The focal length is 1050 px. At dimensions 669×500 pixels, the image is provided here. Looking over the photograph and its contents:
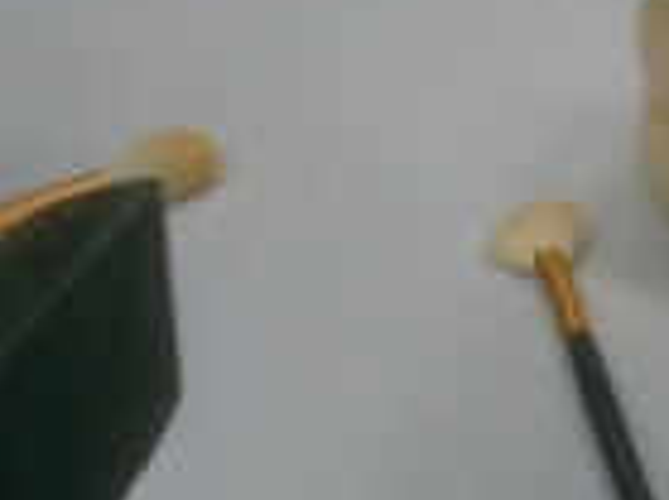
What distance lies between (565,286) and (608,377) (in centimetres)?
3.2

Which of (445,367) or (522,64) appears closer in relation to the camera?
(445,367)

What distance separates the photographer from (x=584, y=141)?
336mm

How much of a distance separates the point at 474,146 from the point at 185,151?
0.309ft

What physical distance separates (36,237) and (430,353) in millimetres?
197

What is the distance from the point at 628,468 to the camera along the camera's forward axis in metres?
0.230

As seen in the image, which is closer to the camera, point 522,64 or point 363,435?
point 363,435

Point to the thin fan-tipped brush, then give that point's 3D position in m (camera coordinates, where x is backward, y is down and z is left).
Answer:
(613, 430), at (-0.238, 0.042, -0.064)

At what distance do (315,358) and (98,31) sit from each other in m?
0.235

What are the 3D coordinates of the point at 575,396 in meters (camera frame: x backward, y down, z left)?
(-0.256, 0.036, -0.059)

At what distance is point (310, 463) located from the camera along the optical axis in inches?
10.05

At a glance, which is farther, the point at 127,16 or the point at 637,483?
the point at 127,16

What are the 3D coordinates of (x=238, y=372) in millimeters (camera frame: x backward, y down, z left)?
(-283, 32, 24)

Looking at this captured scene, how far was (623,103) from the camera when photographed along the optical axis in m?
0.350

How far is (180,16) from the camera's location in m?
0.456

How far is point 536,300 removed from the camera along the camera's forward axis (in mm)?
284

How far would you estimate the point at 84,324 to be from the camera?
0.270 feet

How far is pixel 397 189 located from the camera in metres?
0.334
